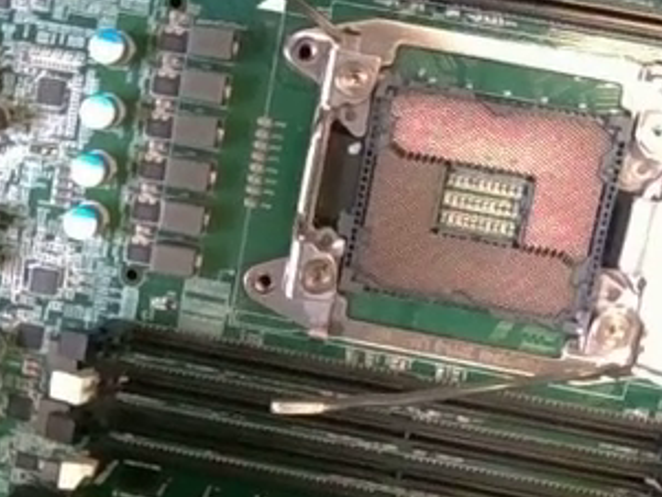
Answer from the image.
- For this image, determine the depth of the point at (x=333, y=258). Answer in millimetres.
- Approximately 205 millimetres
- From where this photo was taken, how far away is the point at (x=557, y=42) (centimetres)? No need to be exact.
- Approximately 20 centimetres
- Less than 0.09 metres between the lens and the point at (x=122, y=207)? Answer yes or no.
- No
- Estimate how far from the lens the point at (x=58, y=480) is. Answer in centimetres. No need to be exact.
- Approximately 22 centimetres
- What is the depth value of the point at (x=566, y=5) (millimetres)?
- Approximately 199 millimetres
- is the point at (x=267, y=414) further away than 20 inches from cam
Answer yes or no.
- No
